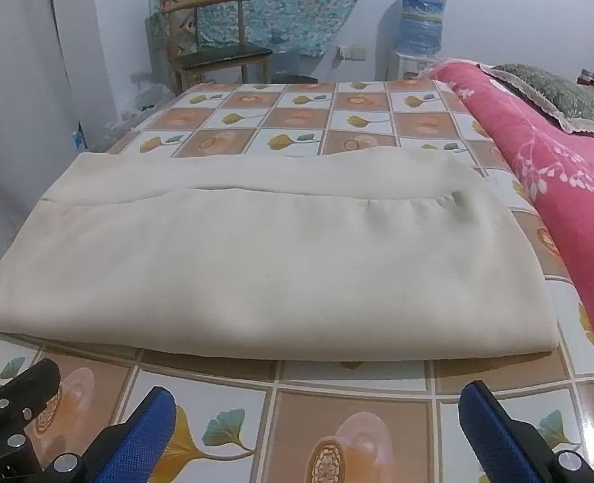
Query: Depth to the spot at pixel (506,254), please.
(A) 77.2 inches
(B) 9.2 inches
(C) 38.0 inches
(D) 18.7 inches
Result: (B)
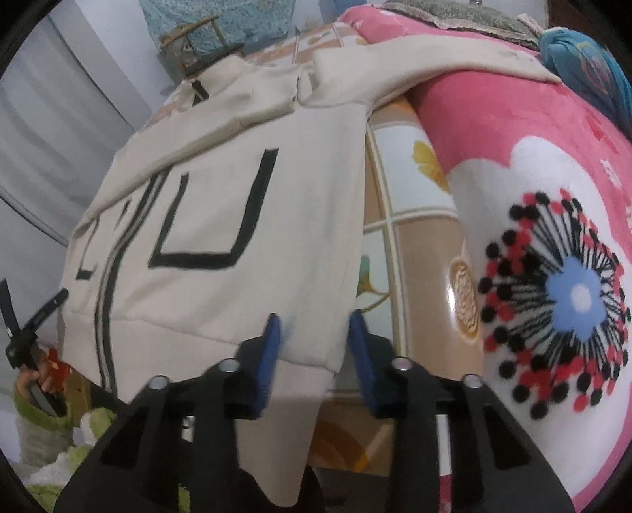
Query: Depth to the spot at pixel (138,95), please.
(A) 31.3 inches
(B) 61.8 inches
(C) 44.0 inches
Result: (C)
